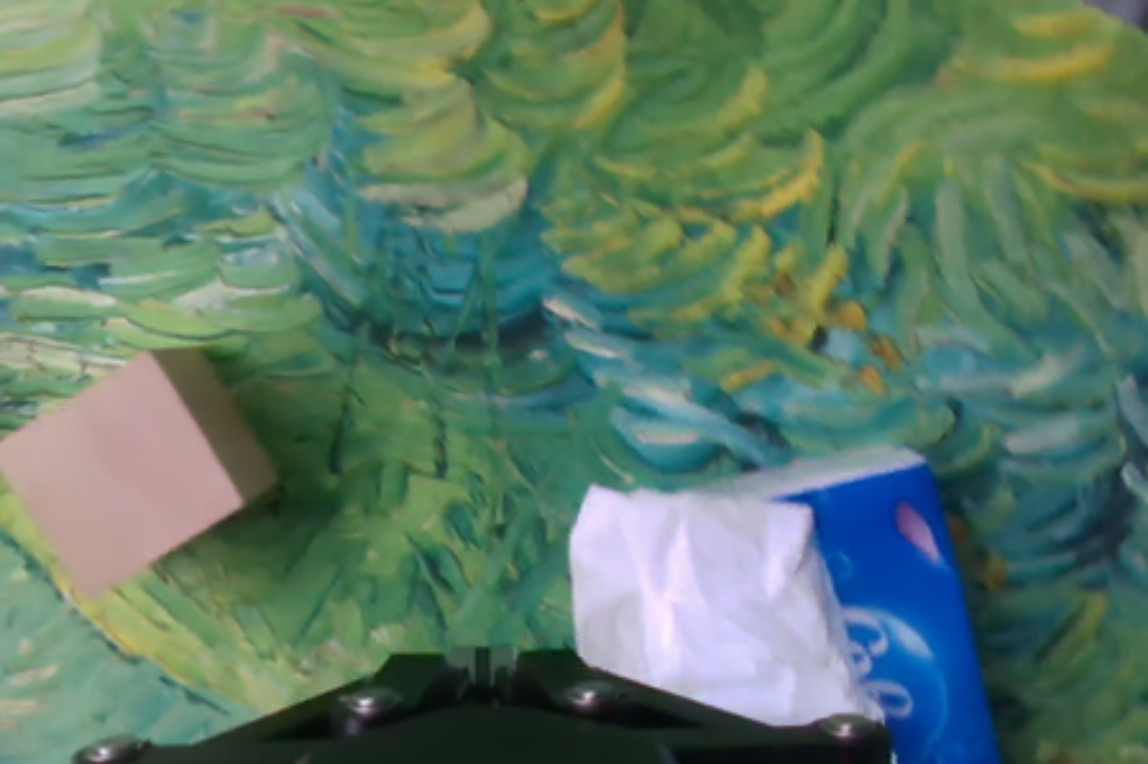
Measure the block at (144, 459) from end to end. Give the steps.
Real span ≈ 7.6 cm
Edge pixels: (37, 526), (233, 405)
Span in the image = √((233 - 37)² + (526 - 405)²) = 230 px
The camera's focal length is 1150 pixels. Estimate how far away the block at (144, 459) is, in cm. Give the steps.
Depth = focal length × real span / span in the image = 1150 × 7.6 / 230 = 38.0 cm
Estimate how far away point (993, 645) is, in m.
0.43
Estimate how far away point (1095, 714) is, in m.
0.43
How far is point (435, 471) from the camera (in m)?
0.43
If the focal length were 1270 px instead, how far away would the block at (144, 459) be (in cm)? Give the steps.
Depth = focal length × real span / span in the image = 1270 × 7.6 / 230 = 42.0 cm
